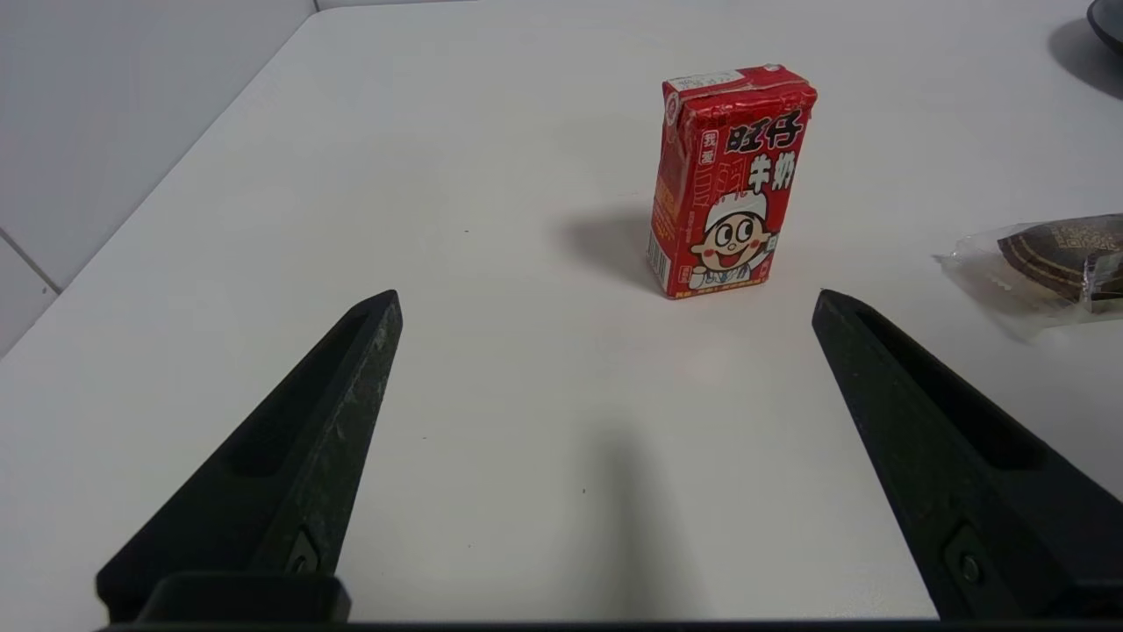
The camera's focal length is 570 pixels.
**Quick check: width of the red drink carton?**
5.0 cm

**Depth of the red drink carton from the viewer?**
19.0 cm

**Give an estimate of the overall length of the red drink carton.**
8.8 cm

